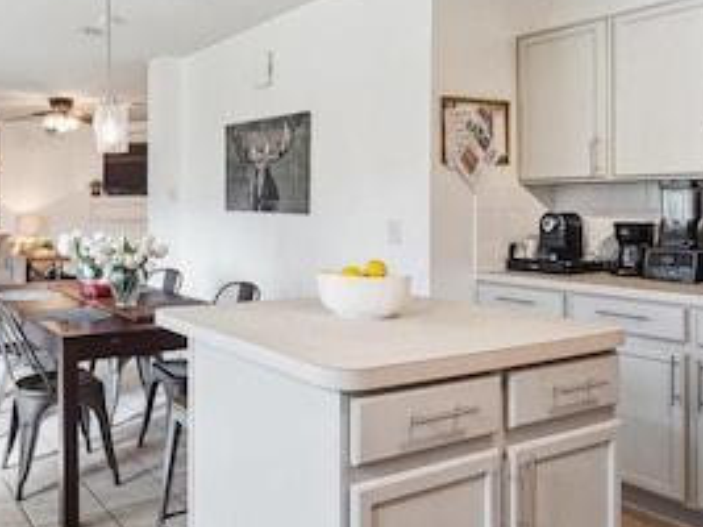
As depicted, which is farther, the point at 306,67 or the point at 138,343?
the point at 306,67

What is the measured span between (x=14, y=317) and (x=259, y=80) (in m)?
2.34

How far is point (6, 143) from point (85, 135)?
1.08 meters

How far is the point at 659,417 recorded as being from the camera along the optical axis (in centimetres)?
302

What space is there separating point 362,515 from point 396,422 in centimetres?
19

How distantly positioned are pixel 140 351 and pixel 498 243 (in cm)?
187

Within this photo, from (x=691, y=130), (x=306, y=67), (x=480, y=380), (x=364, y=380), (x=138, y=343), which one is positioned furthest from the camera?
(x=306, y=67)

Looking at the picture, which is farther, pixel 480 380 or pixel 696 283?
pixel 696 283

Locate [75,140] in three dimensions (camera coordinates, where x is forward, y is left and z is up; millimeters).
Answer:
(8547, 3735, 1646)

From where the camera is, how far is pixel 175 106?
17.3 feet

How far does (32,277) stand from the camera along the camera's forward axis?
24.1 feet

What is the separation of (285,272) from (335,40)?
1411mm

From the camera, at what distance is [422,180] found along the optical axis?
3346mm

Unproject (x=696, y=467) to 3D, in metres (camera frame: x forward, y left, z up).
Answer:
(2.95, -1.16, -0.70)

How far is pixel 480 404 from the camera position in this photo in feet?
5.31

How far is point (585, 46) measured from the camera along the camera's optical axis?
3.40 m

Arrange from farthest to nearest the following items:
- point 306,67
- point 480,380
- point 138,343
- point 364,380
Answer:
1. point 306,67
2. point 138,343
3. point 480,380
4. point 364,380

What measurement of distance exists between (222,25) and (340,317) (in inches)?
119

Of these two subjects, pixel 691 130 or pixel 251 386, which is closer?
pixel 251 386

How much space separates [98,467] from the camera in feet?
10.1

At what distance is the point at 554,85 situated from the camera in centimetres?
352

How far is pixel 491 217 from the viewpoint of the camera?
360 centimetres

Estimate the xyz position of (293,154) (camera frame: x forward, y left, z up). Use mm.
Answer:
(4123, 373, 666)
